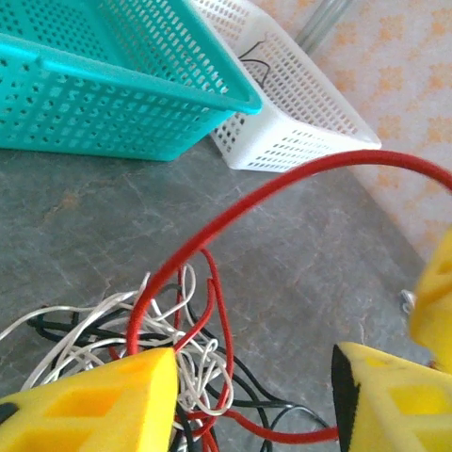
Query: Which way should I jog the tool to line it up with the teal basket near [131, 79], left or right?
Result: left
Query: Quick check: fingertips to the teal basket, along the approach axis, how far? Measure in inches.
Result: around 7.0 inches
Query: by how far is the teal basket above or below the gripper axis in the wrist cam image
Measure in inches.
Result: up 2.1 inches
